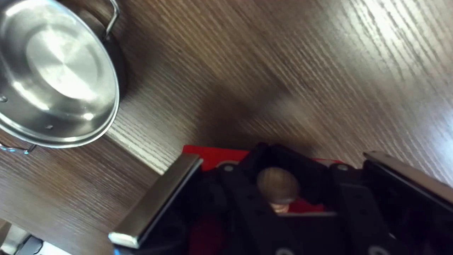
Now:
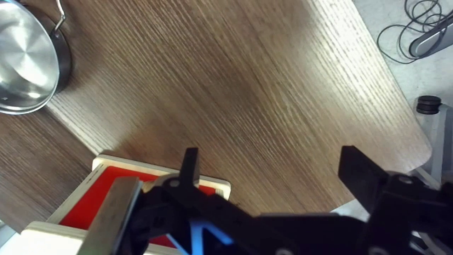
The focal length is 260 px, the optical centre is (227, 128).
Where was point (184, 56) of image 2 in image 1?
[279, 45]
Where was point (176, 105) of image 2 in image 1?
[265, 110]
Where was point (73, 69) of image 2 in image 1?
[129, 79]
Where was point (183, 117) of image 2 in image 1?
[274, 124]
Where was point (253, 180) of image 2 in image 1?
hidden
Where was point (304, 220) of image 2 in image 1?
on the gripper
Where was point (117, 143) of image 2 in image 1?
hidden
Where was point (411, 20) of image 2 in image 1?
out of view
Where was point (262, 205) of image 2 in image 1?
hidden
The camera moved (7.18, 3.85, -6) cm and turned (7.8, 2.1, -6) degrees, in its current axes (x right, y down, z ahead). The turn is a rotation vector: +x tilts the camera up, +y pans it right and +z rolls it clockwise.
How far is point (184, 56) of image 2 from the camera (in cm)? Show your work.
Match in image 1: (279, 45)
Lens distortion: small
With the camera's turn undone = (279, 45) rotated by (-7.8, -2.1, 6) degrees = (274, 88)
Shift in x = 274 - 184 = 90 px
Pixels from centre = 274 - 227 = 47 px
Depth = (focal length * move right - pixels from centre * move ahead) / shift = (260 * 7.18 - 47 * (-6)) / 90 = (1866.8 - (-282)) / 90 = 2148.8 / 90 = 23.9 cm
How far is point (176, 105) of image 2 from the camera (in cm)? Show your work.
Match in image 1: (265, 110)
Lens distortion: small
With the camera's turn undone = (265, 110) rotated by (-7.8, -2.1, 6) degrees = (255, 149)
Shift in x = 255 - 176 = 79 px
Pixels from centre = 255 - 227 = 28 px
Depth = (focal length * move right - pixels from centre * move ahead) / shift = (260 * 7.18 - 28 * (-6)) / 79 = (1866.8 - (-168)) / 79 = 2034.8 / 79 = 25.8 cm
